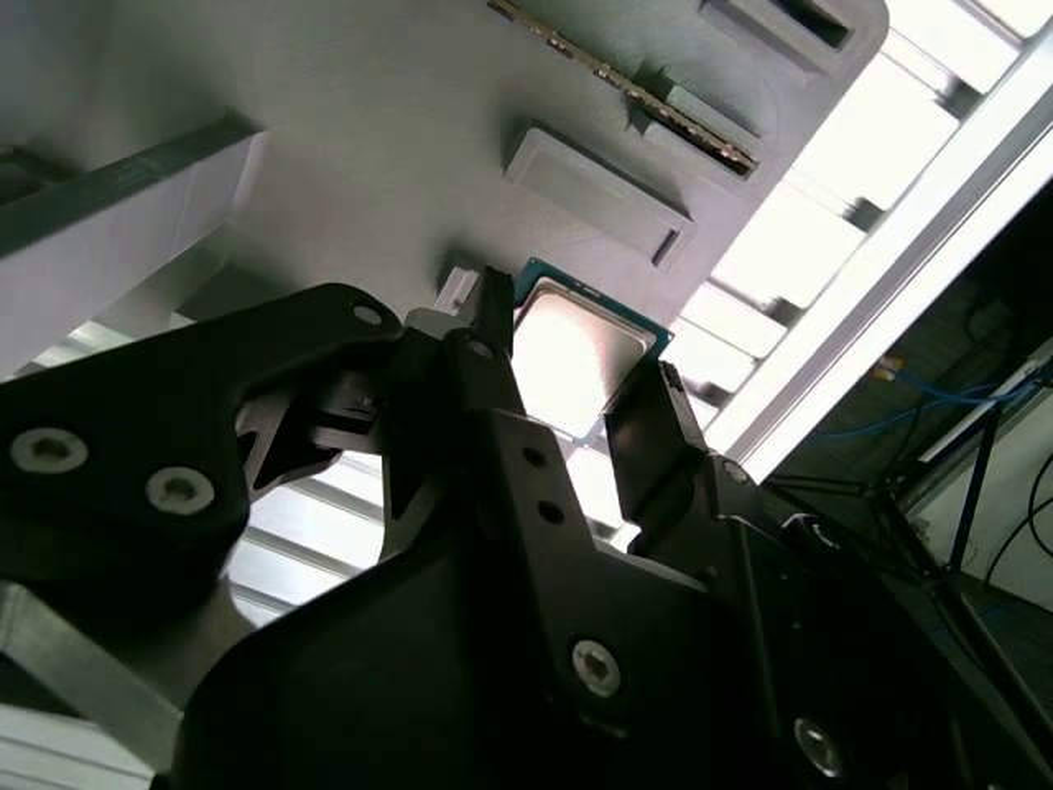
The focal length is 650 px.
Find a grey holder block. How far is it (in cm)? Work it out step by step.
Pixel: (547, 165)
Endpoints: (518, 150), (684, 248)
Size in pixels = √((684 - 518)² + (248 - 150)²) = 193 px
Real size ≈ 5.8 cm
Distance from the camera = focal length · real size / size in pixels = 650 · 5.8 / 193 = 19.5 cm
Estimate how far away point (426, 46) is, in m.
0.18
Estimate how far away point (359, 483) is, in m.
0.28
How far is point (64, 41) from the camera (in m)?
0.18
